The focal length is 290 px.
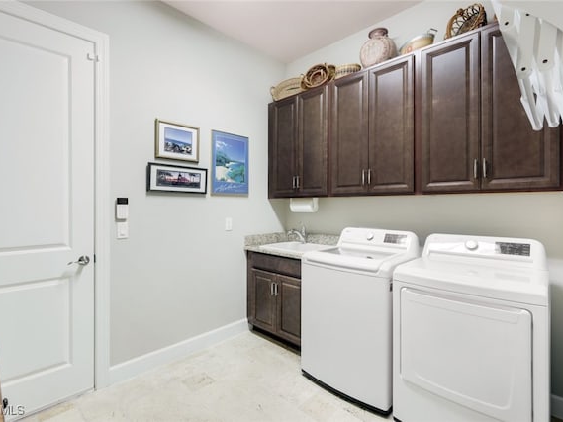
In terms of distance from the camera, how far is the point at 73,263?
1.85 metres

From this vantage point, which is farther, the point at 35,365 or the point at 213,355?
the point at 213,355

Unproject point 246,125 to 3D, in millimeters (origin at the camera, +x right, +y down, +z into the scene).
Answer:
(-351, -866, 2916)

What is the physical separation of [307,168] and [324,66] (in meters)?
0.93

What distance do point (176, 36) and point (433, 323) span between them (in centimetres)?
274

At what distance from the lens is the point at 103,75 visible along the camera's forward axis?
6.37 ft

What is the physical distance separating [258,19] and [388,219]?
2055 mm

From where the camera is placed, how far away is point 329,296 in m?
1.97

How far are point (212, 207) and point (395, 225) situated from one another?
5.32 feet

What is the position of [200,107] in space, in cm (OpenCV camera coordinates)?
(-71, -91, 252)

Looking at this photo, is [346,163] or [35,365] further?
[346,163]

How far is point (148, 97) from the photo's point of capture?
2192 mm

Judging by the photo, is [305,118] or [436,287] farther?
[305,118]

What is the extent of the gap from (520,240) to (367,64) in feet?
5.40

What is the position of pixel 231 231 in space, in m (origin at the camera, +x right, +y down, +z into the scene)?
(-0.49, 0.20, 2.80)

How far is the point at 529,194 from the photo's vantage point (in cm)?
191

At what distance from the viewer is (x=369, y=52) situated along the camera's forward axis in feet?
7.73

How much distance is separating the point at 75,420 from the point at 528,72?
2715 millimetres

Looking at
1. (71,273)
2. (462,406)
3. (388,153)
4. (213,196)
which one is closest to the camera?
(462,406)

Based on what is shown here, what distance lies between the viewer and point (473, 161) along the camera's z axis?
186cm

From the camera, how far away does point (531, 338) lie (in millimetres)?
1322

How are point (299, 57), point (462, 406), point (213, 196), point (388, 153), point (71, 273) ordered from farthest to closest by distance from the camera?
point (299, 57) > point (213, 196) > point (388, 153) > point (71, 273) > point (462, 406)

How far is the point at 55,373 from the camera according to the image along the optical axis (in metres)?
1.78
